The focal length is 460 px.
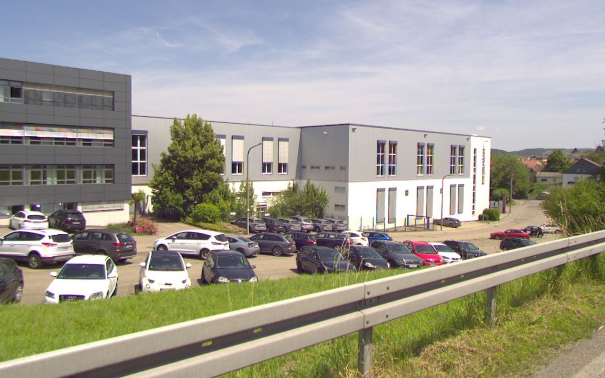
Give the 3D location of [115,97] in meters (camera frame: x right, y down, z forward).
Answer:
(-17.31, -8.13, 41.98)

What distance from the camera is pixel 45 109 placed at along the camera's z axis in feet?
124

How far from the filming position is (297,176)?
7183 centimetres

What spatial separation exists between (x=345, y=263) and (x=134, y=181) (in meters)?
38.3

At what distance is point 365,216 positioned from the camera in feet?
224

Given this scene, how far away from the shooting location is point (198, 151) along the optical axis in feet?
159

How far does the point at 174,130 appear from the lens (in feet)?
165

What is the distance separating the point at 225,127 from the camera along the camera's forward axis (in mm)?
62079

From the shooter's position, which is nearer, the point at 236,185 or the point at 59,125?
the point at 59,125

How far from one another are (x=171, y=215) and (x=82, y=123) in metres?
14.6

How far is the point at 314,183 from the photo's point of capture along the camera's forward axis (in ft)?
230

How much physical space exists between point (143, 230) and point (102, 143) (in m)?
9.42

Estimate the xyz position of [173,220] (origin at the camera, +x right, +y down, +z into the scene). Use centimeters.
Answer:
(-1392, 326, 4966)

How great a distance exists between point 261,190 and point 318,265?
45.0 m

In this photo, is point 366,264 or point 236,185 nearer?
point 366,264

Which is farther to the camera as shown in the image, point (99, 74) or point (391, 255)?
point (99, 74)

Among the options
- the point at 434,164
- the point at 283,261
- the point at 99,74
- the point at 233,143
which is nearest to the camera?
the point at 283,261

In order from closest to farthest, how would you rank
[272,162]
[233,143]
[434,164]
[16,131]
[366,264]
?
[366,264] < [16,131] < [233,143] < [272,162] < [434,164]

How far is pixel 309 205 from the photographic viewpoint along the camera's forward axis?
194 ft

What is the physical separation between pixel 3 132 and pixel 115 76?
34.4ft

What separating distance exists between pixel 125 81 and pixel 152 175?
15.0 metres

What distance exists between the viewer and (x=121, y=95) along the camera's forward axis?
4231 cm

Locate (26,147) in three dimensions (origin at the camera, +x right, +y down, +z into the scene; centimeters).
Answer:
(-2268, -329, 3704)
